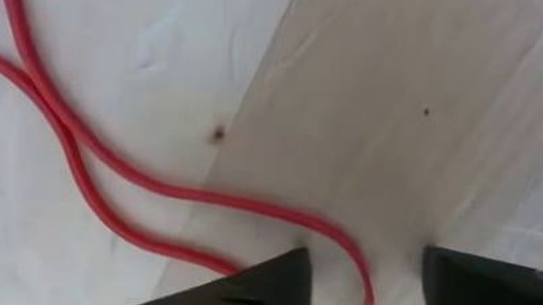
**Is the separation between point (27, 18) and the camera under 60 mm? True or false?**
False

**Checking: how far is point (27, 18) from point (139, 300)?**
Approximately 69 mm

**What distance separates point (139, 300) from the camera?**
Approximately 114 mm

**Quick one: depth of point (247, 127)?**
Approximately 96 mm

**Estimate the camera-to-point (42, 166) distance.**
Approximately 105 mm

